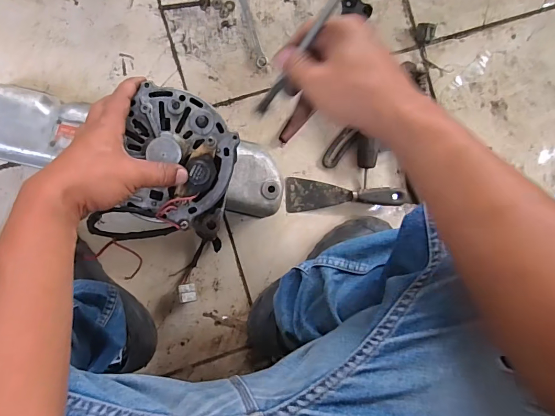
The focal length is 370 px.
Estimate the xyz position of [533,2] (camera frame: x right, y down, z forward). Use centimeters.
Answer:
(43.5, -35.7, 68.5)

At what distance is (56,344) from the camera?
0.234 metres

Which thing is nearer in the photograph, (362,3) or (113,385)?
(113,385)

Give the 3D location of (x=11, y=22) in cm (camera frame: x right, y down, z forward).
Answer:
(-40.8, -28.5, 51.5)

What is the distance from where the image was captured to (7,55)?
0.523m

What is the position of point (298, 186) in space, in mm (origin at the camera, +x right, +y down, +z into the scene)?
(31, -38, 640)

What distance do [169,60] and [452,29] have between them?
48.6 centimetres

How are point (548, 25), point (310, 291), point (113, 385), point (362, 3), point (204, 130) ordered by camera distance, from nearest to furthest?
point (113, 385), point (204, 130), point (310, 291), point (362, 3), point (548, 25)

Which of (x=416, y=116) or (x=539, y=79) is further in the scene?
(x=539, y=79)

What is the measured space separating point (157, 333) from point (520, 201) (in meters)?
0.550

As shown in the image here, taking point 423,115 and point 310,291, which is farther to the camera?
point 310,291

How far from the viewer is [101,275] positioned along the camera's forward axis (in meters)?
0.554

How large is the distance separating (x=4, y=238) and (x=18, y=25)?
459 mm

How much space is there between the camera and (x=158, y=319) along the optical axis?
0.616 metres

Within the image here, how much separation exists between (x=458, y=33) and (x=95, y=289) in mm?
719

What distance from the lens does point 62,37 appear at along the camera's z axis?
0.536 m

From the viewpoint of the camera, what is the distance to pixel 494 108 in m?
0.697

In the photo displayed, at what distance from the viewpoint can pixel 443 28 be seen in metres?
0.667

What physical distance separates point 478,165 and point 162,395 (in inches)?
11.99

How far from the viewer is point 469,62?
2.238ft

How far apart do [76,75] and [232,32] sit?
25.9 cm

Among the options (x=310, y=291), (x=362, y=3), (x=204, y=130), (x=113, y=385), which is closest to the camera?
(x=113, y=385)

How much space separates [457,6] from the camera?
2.176 ft
